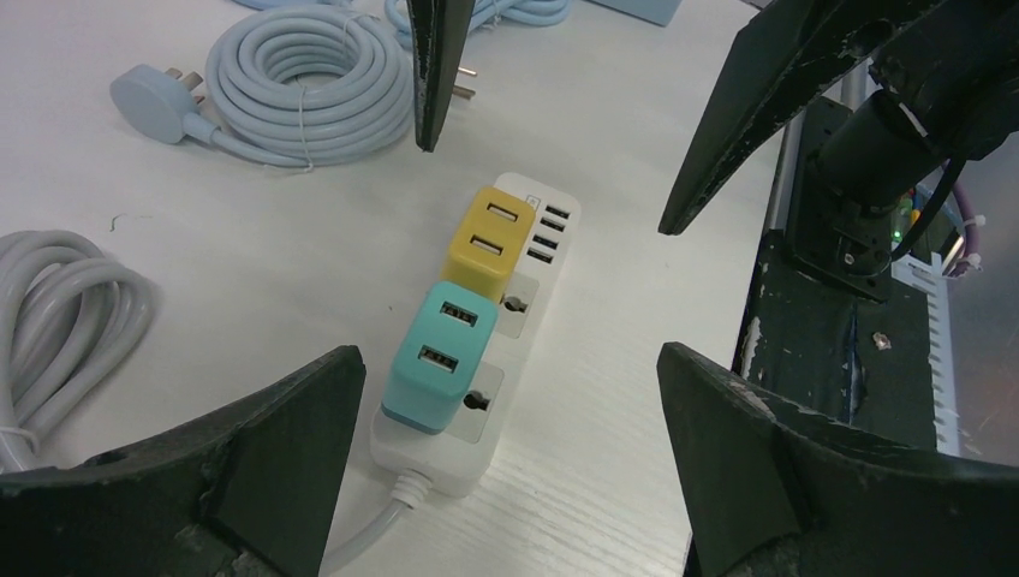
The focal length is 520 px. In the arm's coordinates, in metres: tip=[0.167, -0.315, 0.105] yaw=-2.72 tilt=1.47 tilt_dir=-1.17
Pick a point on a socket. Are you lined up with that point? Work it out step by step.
Socket: at (529, 315)
Spot straight below the gripper: (481, 430)
Gap right in the picture ≈ 0.020 m
Gap up in the picture ≈ 0.054 m
Picture right, in the arm's axes = (cos(yaw), sin(yaw)) = (cos(-2.72), sin(-2.72)) = (-0.912, -0.409)
Picture up, in the arm's axes = (-sin(yaw), cos(yaw)) = (0.409, -0.912)
Move = gap right × picture right + gap up × picture up = 0.020 × (-0.912, -0.409) + 0.054 × (0.409, -0.912) = (0.004, -0.057) m
Goal = tip + move = (0.167, -0.315) + (0.004, -0.057) = (0.171, -0.372) m
Length of the move = √(0.004² + (-0.057)²) = 0.057 m
Lined up (within 0.02 m)? 0.057 ≥ 0.02, so no
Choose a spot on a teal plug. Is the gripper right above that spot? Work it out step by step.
Teal plug: at (440, 354)
Spot straight below the gripper: (481, 430)
Gap right in the picture ≈ -0.019 m
Gap up in the picture ≈ 0.009 m
Picture right, in the arm's axes = (cos(yaw), sin(yaw)) = (cos(-2.72), sin(-2.72)) = (-0.912, -0.409)
Picture up, in the arm's axes = (-sin(yaw), cos(yaw)) = (0.409, -0.912)
Move = gap right × picture right + gap up × picture up = -0.019 × (-0.912, -0.409) + 0.009 × (0.409, -0.912) = (0.021, 0.000) m
Goal = tip + move = (0.167, -0.315) + (0.021, 0.000) = (0.188, -0.315) m
Length of the move = √(0.021² + 0.000²) = 0.021 m
Lined up (within 0.02 m)? 0.021 ≥ 0.02, so no
